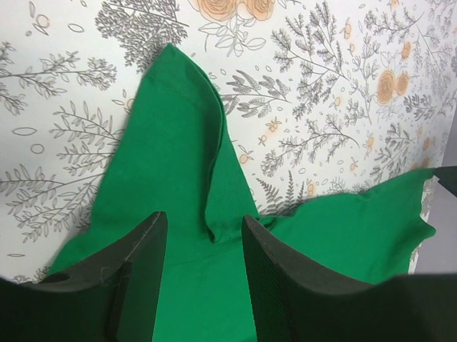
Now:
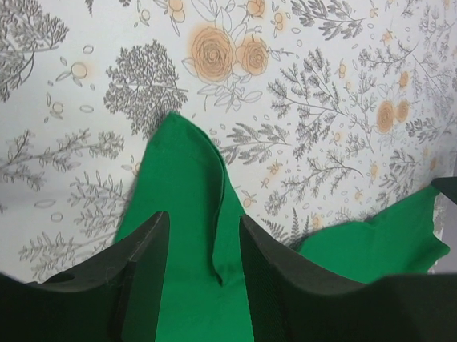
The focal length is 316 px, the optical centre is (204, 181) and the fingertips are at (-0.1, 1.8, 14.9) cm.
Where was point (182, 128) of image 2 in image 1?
[181, 66]
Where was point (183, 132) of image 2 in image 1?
[181, 71]
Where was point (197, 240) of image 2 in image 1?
[190, 193]
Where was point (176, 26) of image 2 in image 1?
out of view
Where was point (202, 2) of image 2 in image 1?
out of view
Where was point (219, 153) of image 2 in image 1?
[220, 100]
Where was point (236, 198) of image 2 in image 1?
[233, 153]
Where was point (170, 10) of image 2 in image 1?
out of view
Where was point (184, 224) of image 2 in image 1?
[177, 174]
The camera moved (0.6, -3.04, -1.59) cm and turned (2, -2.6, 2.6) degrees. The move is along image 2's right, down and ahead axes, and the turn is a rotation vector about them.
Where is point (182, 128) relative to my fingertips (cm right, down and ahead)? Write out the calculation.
Same point in image 1: (181, 66)
Lens distortion: small
Without the rotation = (181, 66) rotated by (-2, 2.6, -2.6) degrees = (191, 79)
Parallax in y = 79 - 128 = -49 px
Pixels from centre = 79 - 181 = -102 px
Depth = (focal length * move down - pixels from centre * move ahead) / parallax = (316 * (-3.04) - (-102) * (-1.59)) / (-49) = (-960.64 - 162.18) / (-49) = -1122.82 / (-49) = 22.9 cm
Right of the camera = (x - centre x) * depth / focal length = (182 - 204) * 22.9 / 316 = -1.6 cm
Down from the camera = (y - centre y) * depth / focal length = (128 - 181) * 22.9 / 316 = -3.8 cm
From the fingertips = (right, down, depth) - fingertips = (-1.6, -3.8, 22.9) - (-0.1, 1.8, 14.9) = (-1.5, -5.6, 8.0) cm
Would the fingertips close on that exact spot? no
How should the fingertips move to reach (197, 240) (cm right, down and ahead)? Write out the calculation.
Same point in image 1: (190, 193)
Lens distortion: small
Without the rotation = (190, 193) rotated by (-2, 2.6, -2.6) degrees = (205, 204)
Parallax in y = 204 - 240 = -36 px
Pixels from centre = 204 - 181 = 23 px
Depth = (focal length * move down - pixels from centre * move ahead) / parallax = (316 * (-3.04) - 23 * (-1.59)) / (-36) = (-960.64 - (-36.57)) / (-36) = -924.07 / (-36) = 25.7 cm
Right of the camera = (x - centre x) * depth / focal length = (197 - 204) * 25.7 / 316 = -0.6 cm
Down from the camera = (y - centre y) * depth / focal length = (240 - 181) * 25.7 / 316 = 4.8 cm
From the fingertips = (right, down, depth) - fingertips = (-0.6, 4.8, 25.7) - (-0.1, 1.8, 14.9) = (-0.5, 3.0, 10.8) cm
Would the fingertips close on that exact spot? no
